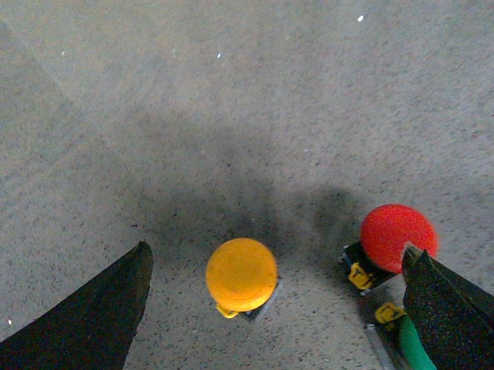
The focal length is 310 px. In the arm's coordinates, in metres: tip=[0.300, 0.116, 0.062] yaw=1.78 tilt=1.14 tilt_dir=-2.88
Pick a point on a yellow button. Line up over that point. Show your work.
Yellow button: at (241, 274)
Going straight down, the gripper lands at: (274, 330)
Error right in the picture: about -0.015 m
Error up in the picture: about 0.011 m
Picture right, in the arm's axes = (cos(yaw), sin(yaw)) = (cos(1.78), sin(1.78)) = (-0.208, 0.978)
Picture up, in the arm's axes = (-sin(yaw), cos(yaw)) = (-0.978, -0.208)
Move = error right * picture right + error up * picture up = -0.015 * (-0.208, 0.978) + 0.011 * (-0.978, -0.208) = (-0.008, -0.017) m
Target = tip + move = (0.300, 0.116) + (-0.008, -0.017) = (0.292, 0.099) m
Distance to move = sqrt((-0.008)^2 + (-0.017)^2) = 0.019 m
Lined up already (within 0.02 m)? 0.019 < 0.02, so yes
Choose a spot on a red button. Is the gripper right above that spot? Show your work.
Red button: at (397, 238)
Going straight down, the gripper lands at: (274, 330)
Error right in the picture: about 0.068 m
Error up in the picture: about 0.033 m
Picture right, in the arm's axes = (cos(yaw), sin(yaw)) = (cos(1.78), sin(1.78)) = (-0.208, 0.978)
Picture up, in the arm's axes = (-sin(yaw), cos(yaw)) = (-0.978, -0.208)
Move = error right * picture right + error up * picture up = 0.068 * (-0.208, 0.978) + 0.033 * (-0.978, -0.208) = (-0.046, 0.060) m
Target = tip + move = (0.300, 0.116) + (-0.046, 0.060) = (0.254, 0.176) m
Distance to move = sqrt((-0.046)^2 + 0.060^2) = 0.076 m
Lined up (within 0.02 m)? 0.076 >= 0.02, so no
